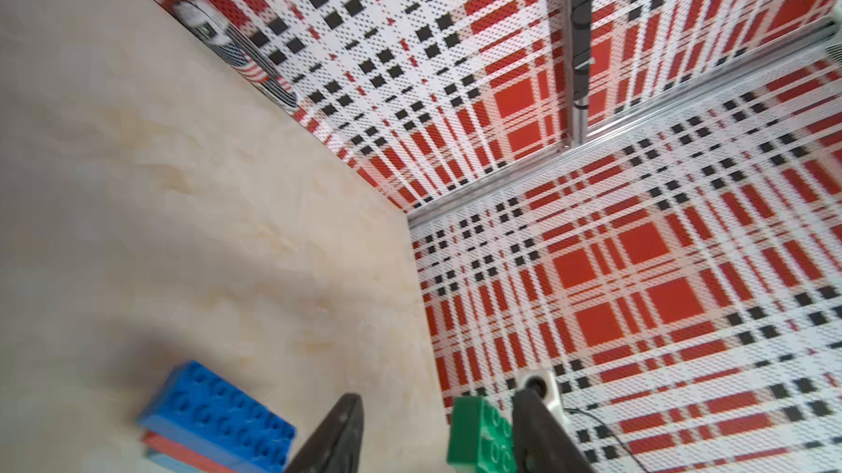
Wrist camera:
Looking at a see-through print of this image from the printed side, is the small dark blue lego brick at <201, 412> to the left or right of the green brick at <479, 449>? left
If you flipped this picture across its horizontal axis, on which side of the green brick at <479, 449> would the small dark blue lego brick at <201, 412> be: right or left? left
